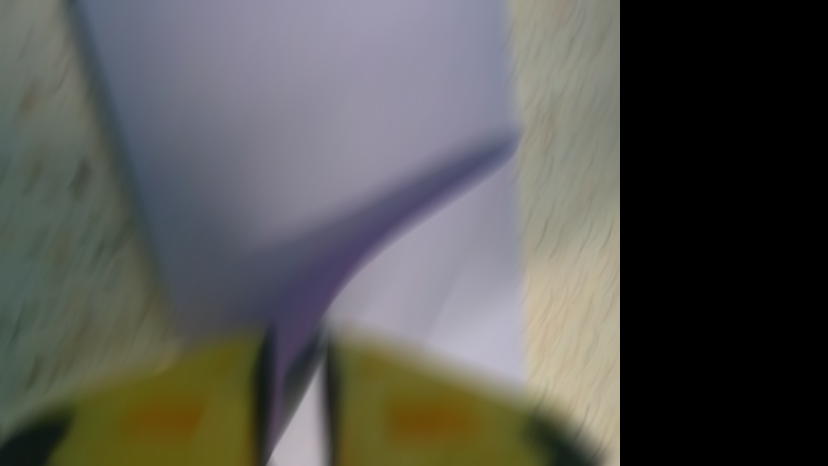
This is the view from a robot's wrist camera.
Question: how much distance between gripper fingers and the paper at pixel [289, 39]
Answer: The gap from the gripper tips to the paper at pixel [289, 39] is around 5.8 centimeters.

